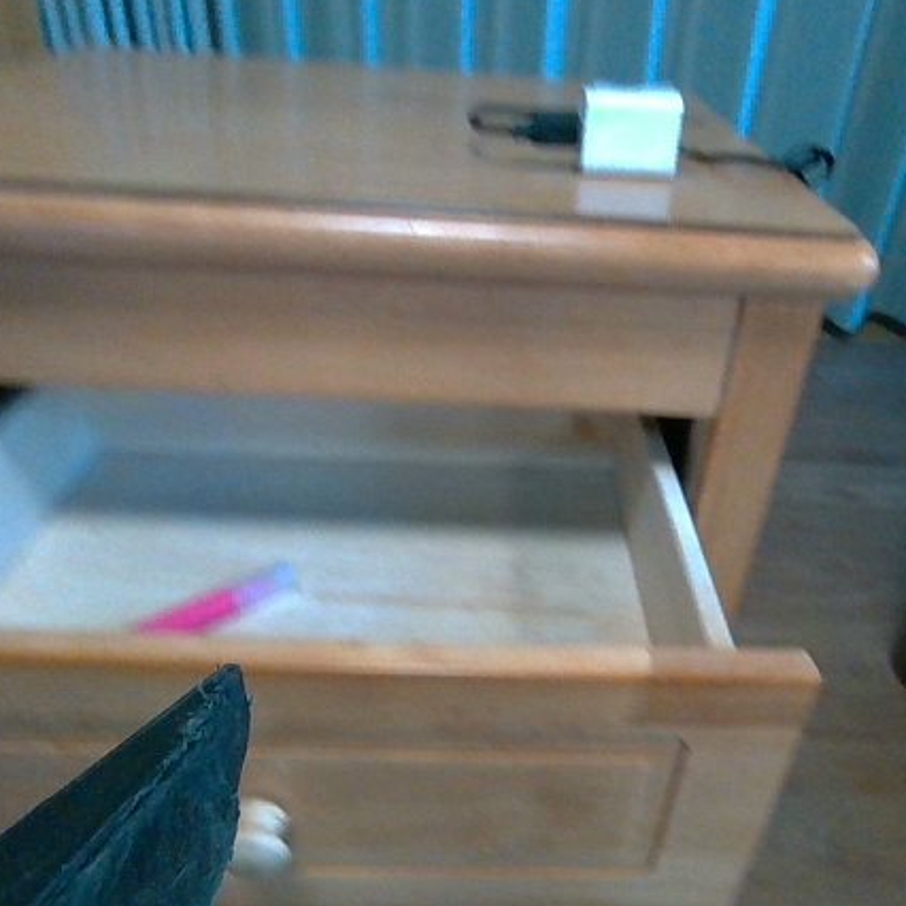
Prompt: Under 50 cm from my fingertips to the round knob? (yes/no)
Response: yes

Prompt: Move the end effector until it points at the white charger — how far in each direction, sideways and vertical in centimetres?
Response: right: 4.8 cm and up: 2.2 cm

Prompt: From the tips of the fingers, how far is it to the pink marker in centimetres?
Response: approx. 35.4 cm

Prompt: How far is the drawer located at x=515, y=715 in front of your fingers, counting only the gripper's forward direction in centimetres?
Response: approx. 12.5 cm

Prompt: Please state the horizontal and vertical adjustment that aligns the gripper's axis with the drawer. Report lengths in centimetres.
Response: left: 0.8 cm and down: 12.7 cm

Prompt: I want to know how far the white charger is from the camera. Report lengths in centimetres.
Response: approx. 40.5 cm

